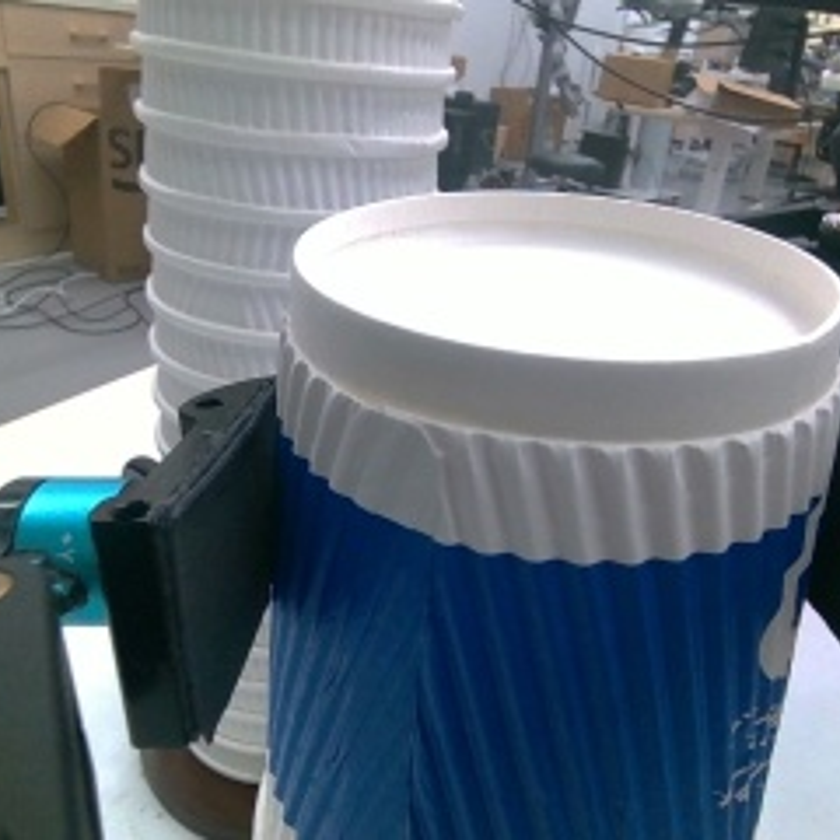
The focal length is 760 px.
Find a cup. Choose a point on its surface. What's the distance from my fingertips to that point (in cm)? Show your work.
Where the fingertips would meet: at (527, 469), depth ≈ 11.4 cm
Cup: at (544, 526), depth ≈ 6.6 cm
Forward = object depth − fingertip depth = 6.6 − 11.4 = -4.8 cm
Right of the fingertips ≈ -0.3 cm
Down from the fingertips ≈ 0.2 cm
Straight-line distance = √(forward² + right² + down²) = √((-4.8)² + (-0.3)² + 0.2²) = 4.8 cm
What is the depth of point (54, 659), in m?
0.057
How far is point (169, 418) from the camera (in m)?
0.206
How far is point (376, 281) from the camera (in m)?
0.077
